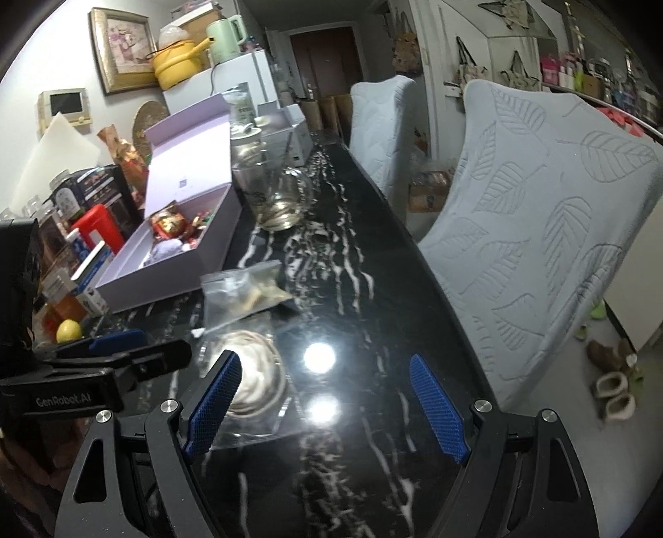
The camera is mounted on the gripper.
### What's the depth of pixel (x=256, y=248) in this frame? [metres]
0.346

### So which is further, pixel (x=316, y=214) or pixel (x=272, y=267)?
pixel (x=316, y=214)

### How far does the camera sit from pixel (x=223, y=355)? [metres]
0.104

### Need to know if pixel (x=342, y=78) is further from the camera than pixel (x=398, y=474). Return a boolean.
True

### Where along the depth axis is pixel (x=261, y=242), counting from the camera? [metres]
0.354

